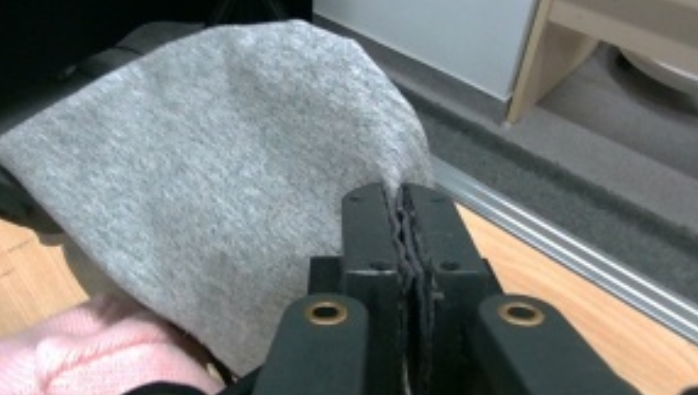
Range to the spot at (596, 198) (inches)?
Roughly 50.9 in.

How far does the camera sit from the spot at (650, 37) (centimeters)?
Roughly 115.7 cm.

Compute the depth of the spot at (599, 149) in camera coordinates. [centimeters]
Roughly 142.5 cm.

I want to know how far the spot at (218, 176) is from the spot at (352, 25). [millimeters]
Roughly 1638 mm.

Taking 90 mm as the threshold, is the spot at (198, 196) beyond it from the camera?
Yep.

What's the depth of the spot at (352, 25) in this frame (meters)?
Roughly 1.704 m.

